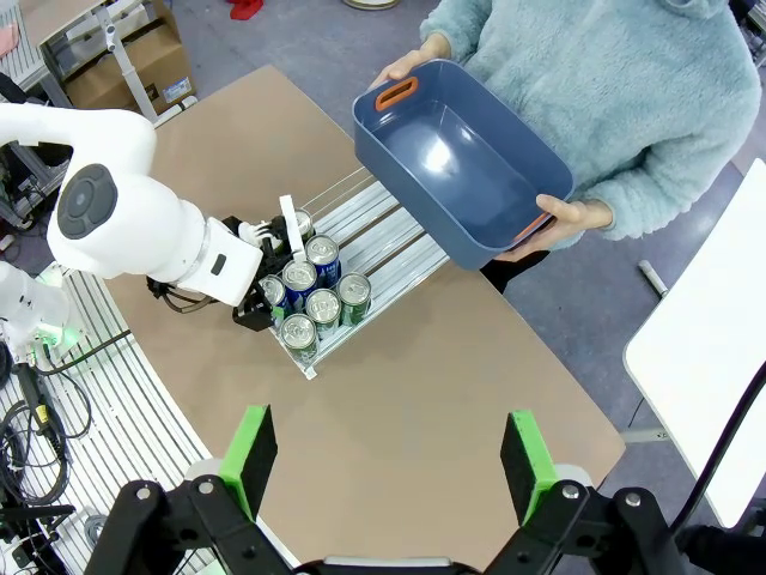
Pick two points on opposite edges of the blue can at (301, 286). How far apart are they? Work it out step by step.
Actual span ≈ 4.6 cm
Edges: (285, 286), (316, 286)
Span in pixels = 316 - 285 = 31 px
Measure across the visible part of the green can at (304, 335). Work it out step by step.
Actual span ≈ 4.8 cm
Edges: (288, 347), (315, 328)
Span in pixels = √((315 - 288)² + (347 - 328)²) = 33 px
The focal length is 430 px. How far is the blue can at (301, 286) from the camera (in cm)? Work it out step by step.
Depth = focal length × actual span / span in pixels = 430 × 4.6 / 31 = 63.8 cm
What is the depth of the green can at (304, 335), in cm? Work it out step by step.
Depth = focal length × actual span / span in pixels = 430 × 4.8 / 33 = 62.5 cm
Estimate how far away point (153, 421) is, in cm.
79.6
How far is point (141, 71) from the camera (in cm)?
156.0
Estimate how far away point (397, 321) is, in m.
0.769
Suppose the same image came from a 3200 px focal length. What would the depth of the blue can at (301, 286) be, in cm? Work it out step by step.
Depth = focal length × actual span / span in pixels = 3200 × 4.6 / 31 = 474.8 cm
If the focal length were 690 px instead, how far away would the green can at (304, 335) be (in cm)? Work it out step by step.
Depth = focal length × actual span / span in pixels = 690 × 4.8 / 33 = 100.4 cm
